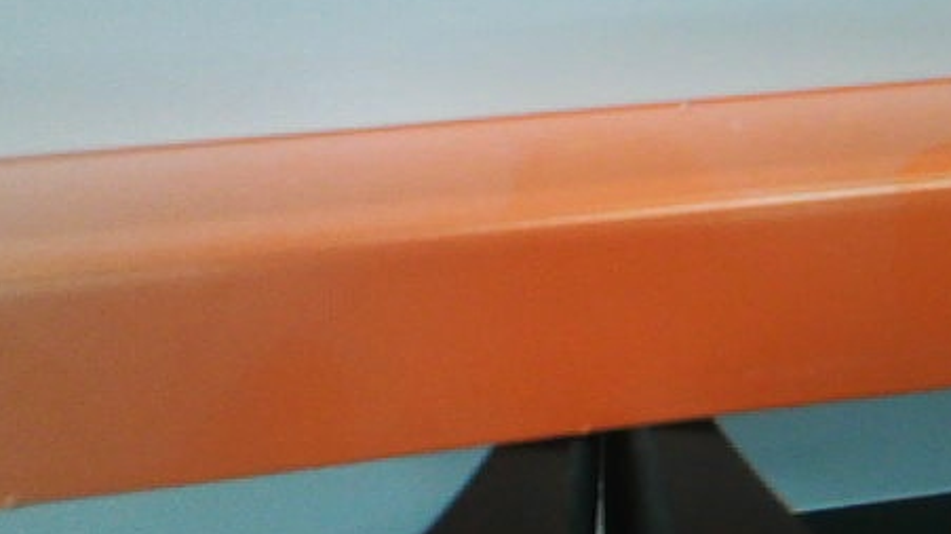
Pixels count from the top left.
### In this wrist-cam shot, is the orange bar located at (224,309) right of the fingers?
no

